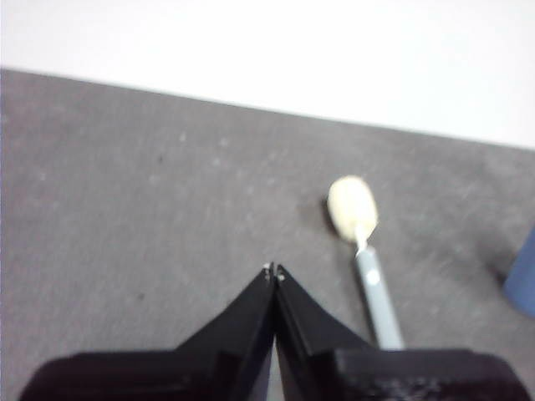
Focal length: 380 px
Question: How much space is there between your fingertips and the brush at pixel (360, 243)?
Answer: It measures 311 mm.

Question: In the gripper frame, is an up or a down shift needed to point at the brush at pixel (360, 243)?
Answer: Go down.

